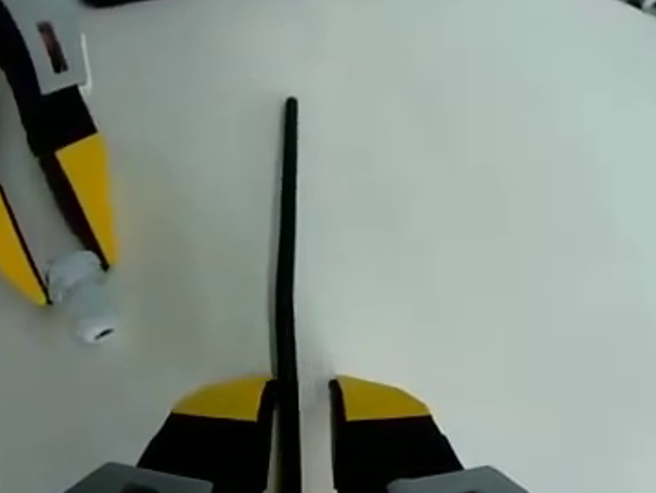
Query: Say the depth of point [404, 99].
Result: About 19.7 cm.
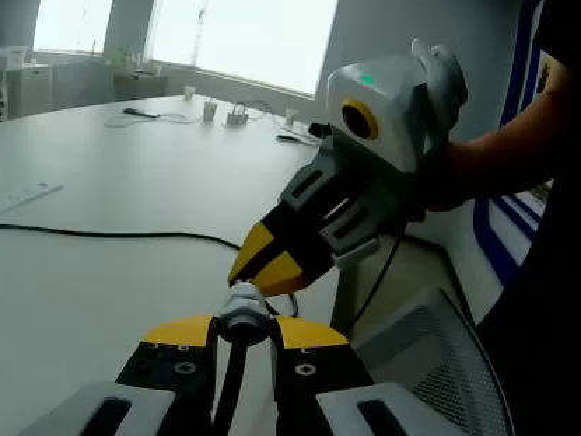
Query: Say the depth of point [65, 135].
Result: About 71.3 cm.
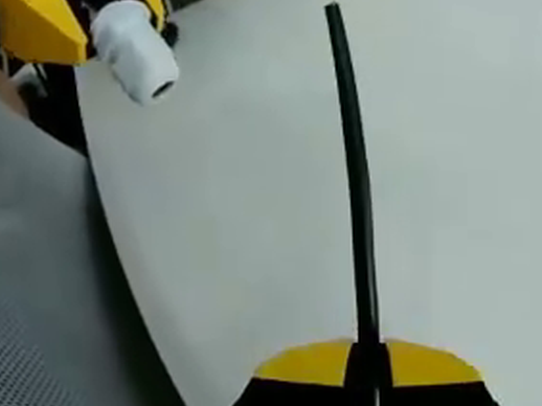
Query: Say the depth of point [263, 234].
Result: About 29.0 cm.
